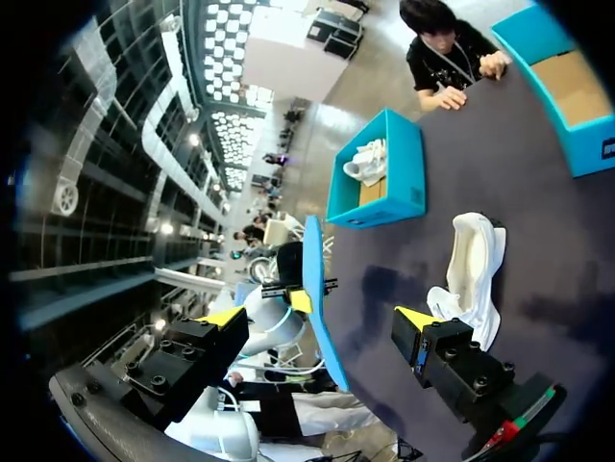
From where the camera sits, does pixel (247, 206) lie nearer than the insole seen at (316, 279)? No
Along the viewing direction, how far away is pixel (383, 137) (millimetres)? 602
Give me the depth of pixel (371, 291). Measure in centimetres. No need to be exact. 65
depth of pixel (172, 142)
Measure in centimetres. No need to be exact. 454
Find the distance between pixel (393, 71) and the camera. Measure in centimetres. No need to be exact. 205
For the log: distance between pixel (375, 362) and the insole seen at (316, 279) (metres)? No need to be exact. 0.49
